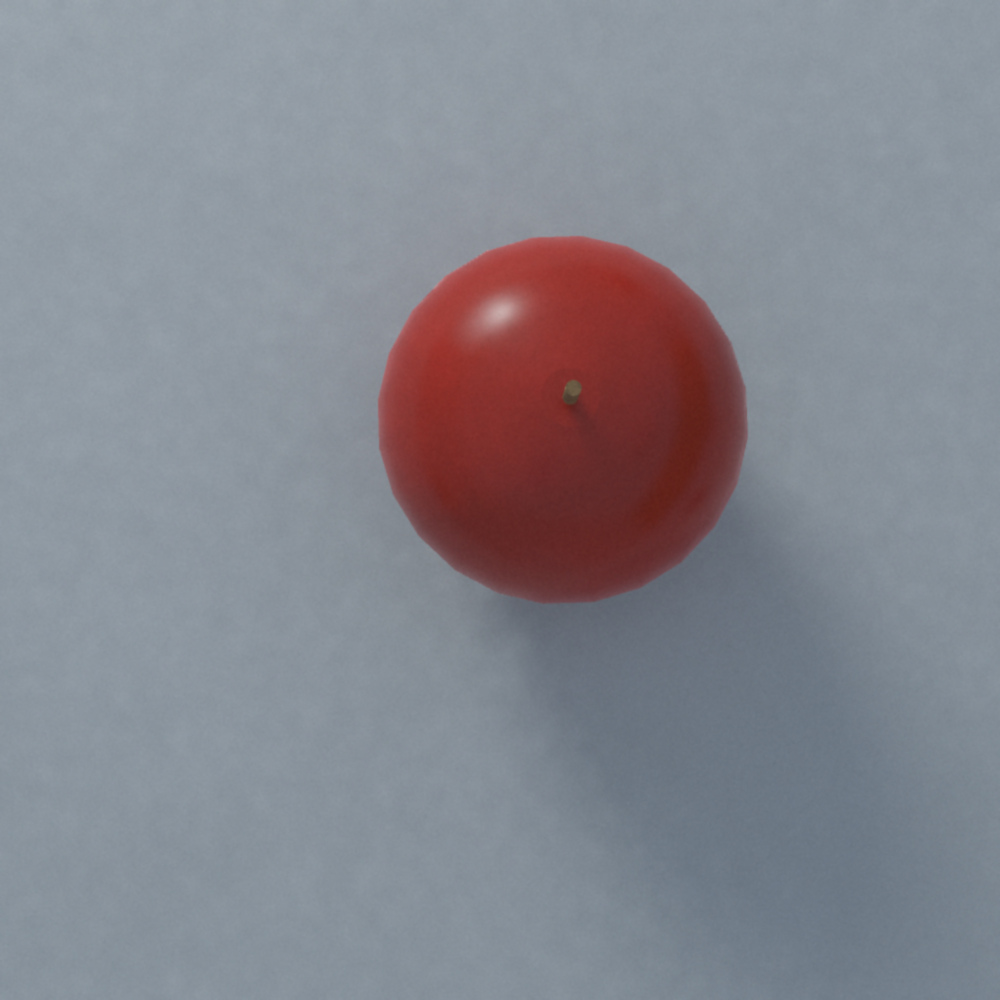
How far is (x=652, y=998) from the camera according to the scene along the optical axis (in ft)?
0.97

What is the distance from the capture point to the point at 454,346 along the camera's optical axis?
0.25 meters

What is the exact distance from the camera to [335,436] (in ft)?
1.00

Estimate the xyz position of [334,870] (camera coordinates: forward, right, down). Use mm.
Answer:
(299, -33, 74)

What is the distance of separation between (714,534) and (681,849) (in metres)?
0.06

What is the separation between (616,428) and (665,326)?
20mm

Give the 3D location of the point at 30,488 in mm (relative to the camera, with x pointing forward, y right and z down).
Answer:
(304, -96, -2)

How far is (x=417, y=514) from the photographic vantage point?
0.855 feet

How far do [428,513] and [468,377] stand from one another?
0.03 metres

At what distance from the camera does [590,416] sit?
0.24m

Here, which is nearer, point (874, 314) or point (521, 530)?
point (521, 530)

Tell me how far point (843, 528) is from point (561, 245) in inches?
3.54

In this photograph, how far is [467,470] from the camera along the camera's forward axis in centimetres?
24.7

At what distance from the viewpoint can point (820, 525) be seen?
304 millimetres

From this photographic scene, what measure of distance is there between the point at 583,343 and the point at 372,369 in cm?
7.3

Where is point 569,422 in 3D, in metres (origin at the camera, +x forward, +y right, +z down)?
(0.243, 0.011, -0.013)

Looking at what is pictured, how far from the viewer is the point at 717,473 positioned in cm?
25.5

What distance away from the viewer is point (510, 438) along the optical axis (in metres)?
0.24

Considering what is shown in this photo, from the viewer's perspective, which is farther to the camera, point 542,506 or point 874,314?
point 874,314

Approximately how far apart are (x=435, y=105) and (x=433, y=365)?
84 mm

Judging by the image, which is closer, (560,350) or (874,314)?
(560,350)
